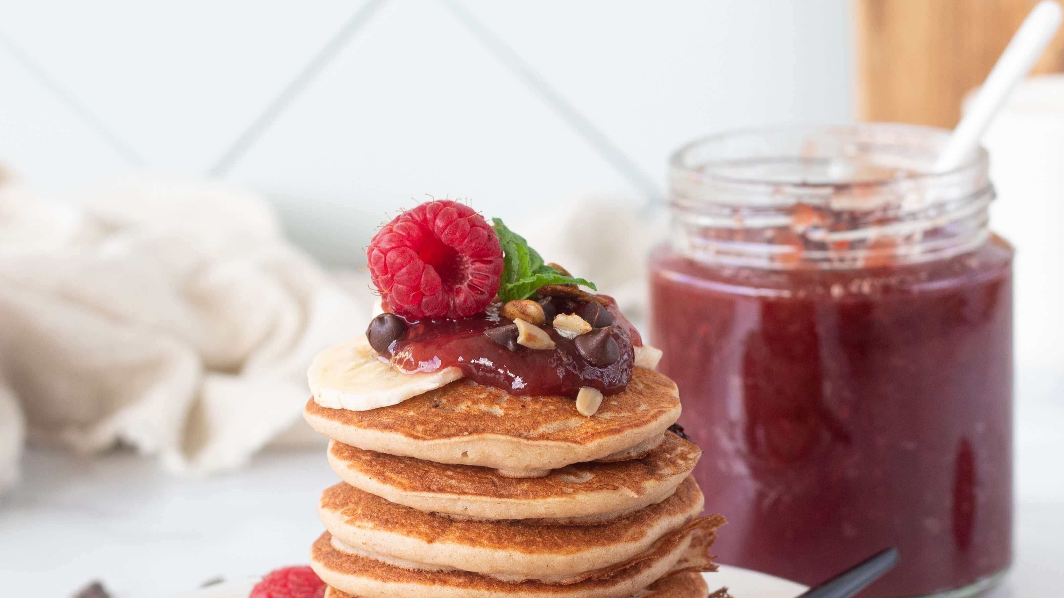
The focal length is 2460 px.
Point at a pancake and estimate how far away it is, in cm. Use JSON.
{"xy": [501, 589], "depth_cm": 44.6}
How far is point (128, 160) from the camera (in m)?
0.853
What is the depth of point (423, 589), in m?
0.446
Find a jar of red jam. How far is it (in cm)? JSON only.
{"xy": [843, 356], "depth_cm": 52.7}
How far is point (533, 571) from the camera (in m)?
0.443
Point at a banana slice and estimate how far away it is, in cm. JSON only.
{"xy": [367, 379], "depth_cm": 45.4}
